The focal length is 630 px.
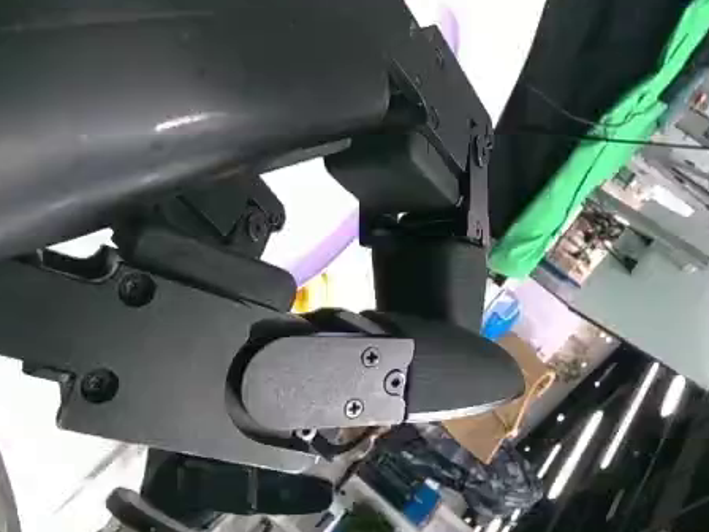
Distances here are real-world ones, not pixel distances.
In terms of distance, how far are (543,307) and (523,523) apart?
176.2cm

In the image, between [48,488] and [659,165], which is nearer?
[48,488]

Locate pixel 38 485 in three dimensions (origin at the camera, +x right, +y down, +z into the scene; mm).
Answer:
(-180, 126, 362)

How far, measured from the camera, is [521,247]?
1026 mm

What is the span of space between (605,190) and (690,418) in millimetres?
3266

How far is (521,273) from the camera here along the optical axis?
1079 millimetres

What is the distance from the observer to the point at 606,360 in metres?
5.222

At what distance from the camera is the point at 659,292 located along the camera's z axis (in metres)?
1.366

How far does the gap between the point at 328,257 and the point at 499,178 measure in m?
0.618

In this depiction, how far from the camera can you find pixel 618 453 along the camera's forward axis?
4.414 metres

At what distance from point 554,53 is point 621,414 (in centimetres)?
443.1

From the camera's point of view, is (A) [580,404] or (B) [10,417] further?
(A) [580,404]

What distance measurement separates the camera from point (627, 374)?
194.44 inches

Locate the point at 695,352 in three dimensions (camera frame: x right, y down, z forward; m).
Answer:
(0.731, 0.185, 1.279)

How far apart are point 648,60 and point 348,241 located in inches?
22.20

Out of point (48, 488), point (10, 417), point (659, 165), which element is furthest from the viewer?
point (659, 165)

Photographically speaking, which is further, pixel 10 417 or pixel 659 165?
pixel 659 165

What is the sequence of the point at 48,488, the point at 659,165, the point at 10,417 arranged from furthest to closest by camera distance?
the point at 659,165
the point at 48,488
the point at 10,417

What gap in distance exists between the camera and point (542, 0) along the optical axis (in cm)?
55.8

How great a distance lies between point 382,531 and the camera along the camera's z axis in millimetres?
4633

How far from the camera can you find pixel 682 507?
11.326ft

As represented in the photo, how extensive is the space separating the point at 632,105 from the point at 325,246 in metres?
0.604

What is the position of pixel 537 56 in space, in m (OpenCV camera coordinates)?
(0.250, -0.288, 0.847)
